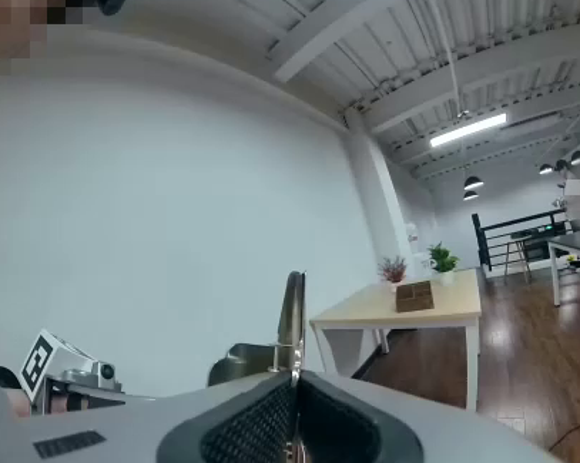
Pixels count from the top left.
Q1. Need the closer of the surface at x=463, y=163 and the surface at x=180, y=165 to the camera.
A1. The surface at x=180, y=165.

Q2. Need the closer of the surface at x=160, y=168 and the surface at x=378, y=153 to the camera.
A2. The surface at x=160, y=168.

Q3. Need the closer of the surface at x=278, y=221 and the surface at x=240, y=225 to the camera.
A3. The surface at x=240, y=225.

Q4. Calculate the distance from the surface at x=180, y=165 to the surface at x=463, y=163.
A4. About 6.04 m.

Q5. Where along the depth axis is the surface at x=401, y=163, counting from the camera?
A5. About 4.09 m.

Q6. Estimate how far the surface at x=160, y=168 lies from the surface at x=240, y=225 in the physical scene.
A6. About 0.52 m.

